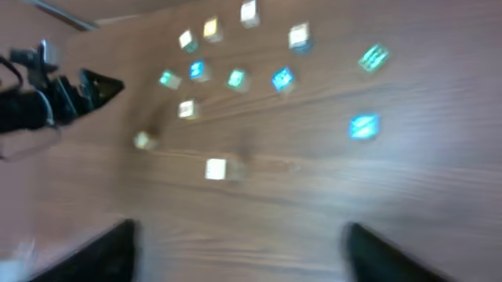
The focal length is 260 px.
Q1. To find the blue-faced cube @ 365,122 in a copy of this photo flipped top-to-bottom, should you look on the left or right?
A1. right

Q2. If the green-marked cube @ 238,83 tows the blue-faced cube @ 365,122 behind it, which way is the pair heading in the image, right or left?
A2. left

